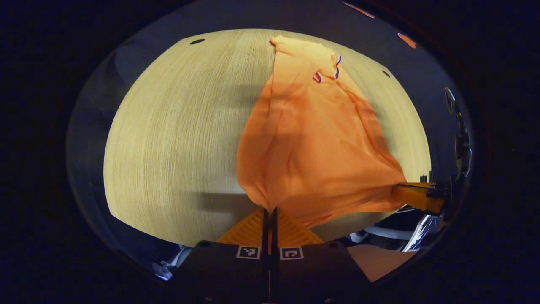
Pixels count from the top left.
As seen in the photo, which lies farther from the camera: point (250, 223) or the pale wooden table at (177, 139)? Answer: The more distant is the pale wooden table at (177, 139).
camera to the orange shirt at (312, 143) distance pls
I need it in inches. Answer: I'd say 7.2 in.
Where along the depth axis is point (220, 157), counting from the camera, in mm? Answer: Its depth is about 176 mm.
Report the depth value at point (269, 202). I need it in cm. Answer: Roughly 15.2 cm.
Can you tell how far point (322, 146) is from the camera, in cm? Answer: Estimated at 18.5 cm.
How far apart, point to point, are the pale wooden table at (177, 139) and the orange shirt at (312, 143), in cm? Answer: Just about 21.0 cm.
